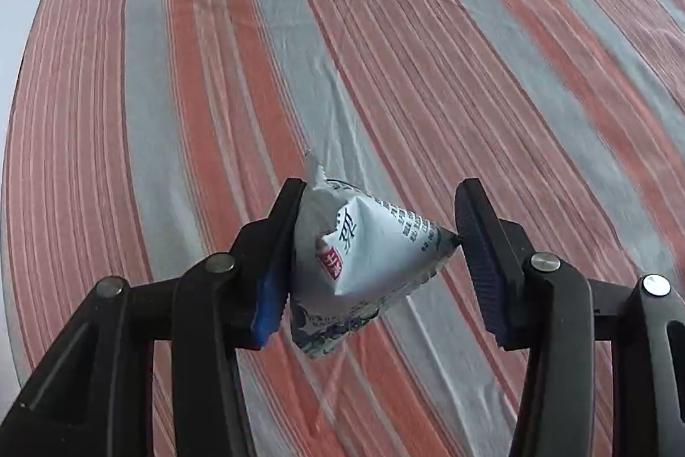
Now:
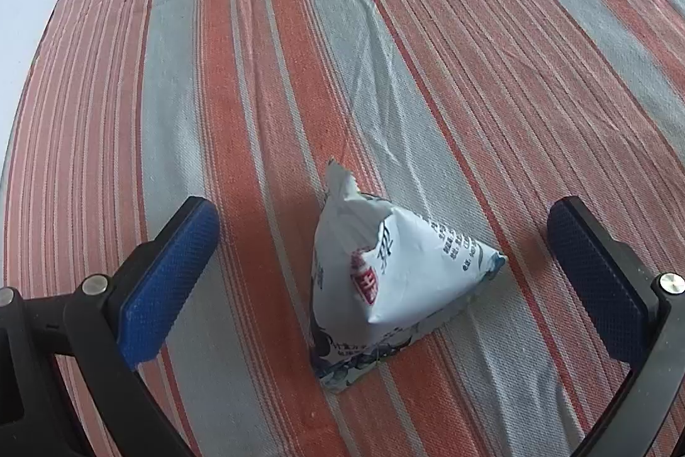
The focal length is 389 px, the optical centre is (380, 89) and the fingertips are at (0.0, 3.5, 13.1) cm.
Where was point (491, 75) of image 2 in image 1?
[443, 145]
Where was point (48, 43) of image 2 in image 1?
[23, 99]
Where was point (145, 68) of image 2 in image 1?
[128, 137]
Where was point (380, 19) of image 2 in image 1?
[344, 90]
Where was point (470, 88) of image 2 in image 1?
[424, 158]
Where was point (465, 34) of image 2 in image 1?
[421, 105]
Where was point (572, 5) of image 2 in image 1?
[519, 68]
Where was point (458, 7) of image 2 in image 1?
[414, 75]
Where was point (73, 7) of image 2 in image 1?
[43, 57]
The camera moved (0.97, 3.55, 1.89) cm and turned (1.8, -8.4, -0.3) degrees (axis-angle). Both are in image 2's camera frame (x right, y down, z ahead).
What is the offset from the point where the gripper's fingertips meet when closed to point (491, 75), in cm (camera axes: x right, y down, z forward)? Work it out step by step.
In image 1: (443, 145)
Lens distortion: small
Corrected for the turn = (443, 145) rotated by (-1.8, 8.4, 0.3) degrees = (504, 160)
Disparity in y = 160 − 75 = 85 px
Pixels from centre = 160 − 89 = 71 px
Depth = (focal length × move down − pixels from centre × move ahead) ÷ disparity = (389 × 3.55 − 71 × 1.89) ÷ 85 = (1380.95 − 134.19) ÷ 85 = 1246.76 ÷ 85 = 14.7 cm
Right of the camera = (x − centre x) × depth ÷ focal length = (491 − 380) × 14.7 ÷ 389 = 4.2 cm
Down from the camera = (y − centre y) × depth ÷ focal length = (75 − 89) × 14.7 ÷ 389 = -0.5 cm
From the fingertips = (right, down, depth) − fingertips = (4.2, -0.5, 14.7) − (0.0, 3.5, 13.1) = (4.2, -4.0, 1.6) cm
Would the fingertips close on that exact spot? no
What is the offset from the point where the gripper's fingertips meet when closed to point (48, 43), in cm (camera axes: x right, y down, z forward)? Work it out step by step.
In image 1: (23, 99)
Lens distortion: too large to triangulate
Estimated depth ≈ 16.0 cm
Right of the camera ≈ -19.1 cm
Down from the camera ≈ -2.6 cm
From the fingertips = (right, down, depth) − fingertips = (-19.1, -2.6, 16.0) − (0.0, 3.5, 13.1) = (-19.1, -6.1, 2.9) cm
Would the fingertips close on that exact spot? no
